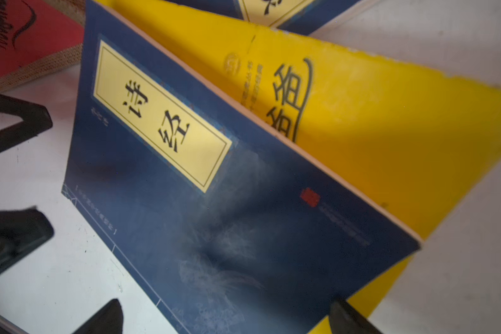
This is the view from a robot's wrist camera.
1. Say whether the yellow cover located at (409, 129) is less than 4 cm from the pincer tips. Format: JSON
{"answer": false}
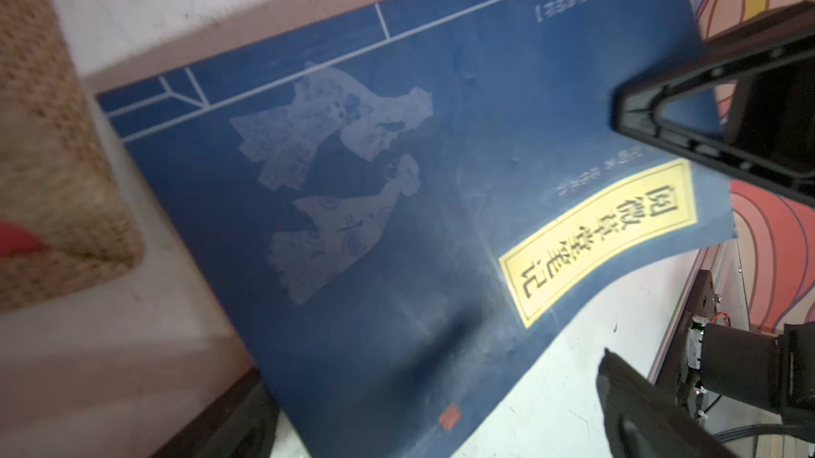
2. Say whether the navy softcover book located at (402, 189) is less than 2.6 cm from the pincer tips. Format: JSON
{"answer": false}
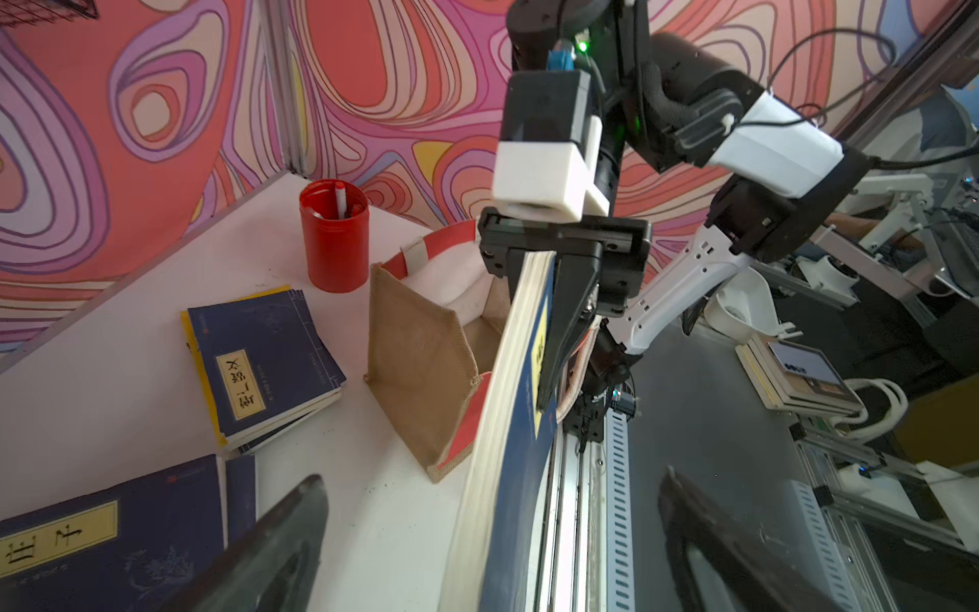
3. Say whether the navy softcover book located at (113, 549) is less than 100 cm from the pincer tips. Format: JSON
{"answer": true}
